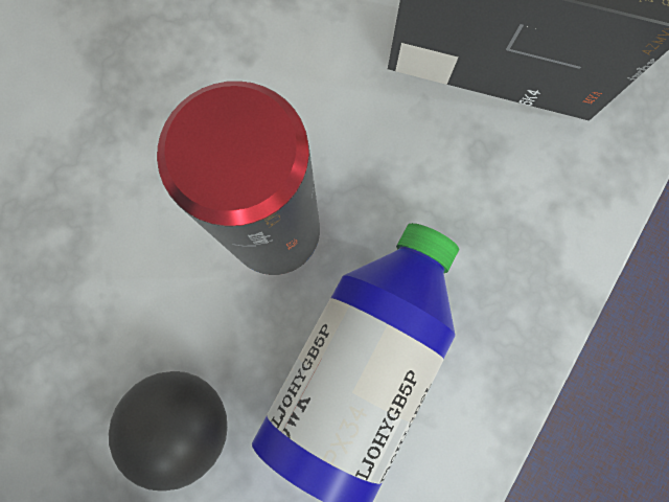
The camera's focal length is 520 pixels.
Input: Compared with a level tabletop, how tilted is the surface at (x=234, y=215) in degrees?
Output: approximately 44°
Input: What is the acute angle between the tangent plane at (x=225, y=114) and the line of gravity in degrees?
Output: approximately 90°
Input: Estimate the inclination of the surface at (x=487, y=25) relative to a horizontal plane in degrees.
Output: approximately 90°
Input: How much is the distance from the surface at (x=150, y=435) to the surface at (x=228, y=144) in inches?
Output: approximately 5.5 inches
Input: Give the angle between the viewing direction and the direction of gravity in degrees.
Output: approximately 10°
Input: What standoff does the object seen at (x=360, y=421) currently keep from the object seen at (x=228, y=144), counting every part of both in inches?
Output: approximately 0.9 inches
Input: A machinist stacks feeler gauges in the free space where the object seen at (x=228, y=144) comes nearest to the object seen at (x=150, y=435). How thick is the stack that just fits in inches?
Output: approximately 2.5 inches
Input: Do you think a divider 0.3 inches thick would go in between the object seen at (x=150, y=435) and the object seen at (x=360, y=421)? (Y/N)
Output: Y
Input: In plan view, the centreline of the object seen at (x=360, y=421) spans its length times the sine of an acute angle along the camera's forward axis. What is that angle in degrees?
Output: approximately 61°
